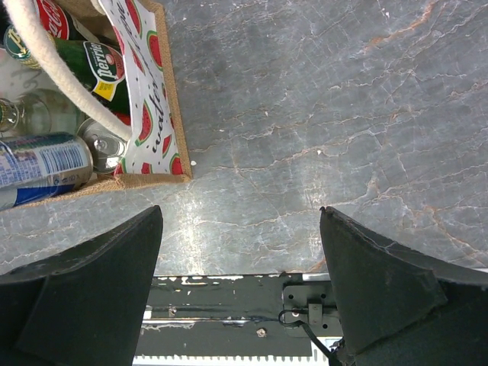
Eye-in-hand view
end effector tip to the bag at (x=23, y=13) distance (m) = 0.13
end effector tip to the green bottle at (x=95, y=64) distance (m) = 0.20
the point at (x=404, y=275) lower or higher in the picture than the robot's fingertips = lower
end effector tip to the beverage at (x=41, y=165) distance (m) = 0.18
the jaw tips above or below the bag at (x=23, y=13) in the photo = below
